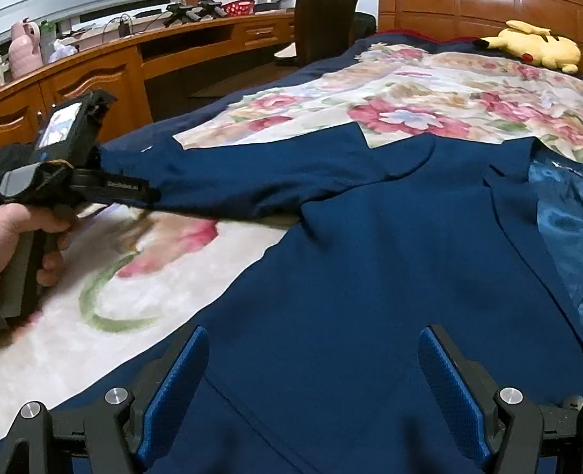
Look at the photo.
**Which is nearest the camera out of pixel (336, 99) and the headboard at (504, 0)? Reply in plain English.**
Pixel (336, 99) is in front.

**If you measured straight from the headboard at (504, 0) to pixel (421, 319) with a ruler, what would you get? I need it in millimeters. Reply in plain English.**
That's roughly 1674 millimeters.

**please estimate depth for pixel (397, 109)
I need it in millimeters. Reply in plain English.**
Roughly 374 millimeters.

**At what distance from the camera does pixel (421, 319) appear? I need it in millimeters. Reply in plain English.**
Around 137 millimeters.

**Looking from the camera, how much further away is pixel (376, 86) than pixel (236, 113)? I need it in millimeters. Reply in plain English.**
Pixel (376, 86) is 74 millimeters farther back.

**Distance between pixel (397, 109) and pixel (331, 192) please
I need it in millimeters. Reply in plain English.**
Around 236 millimeters, point to point.

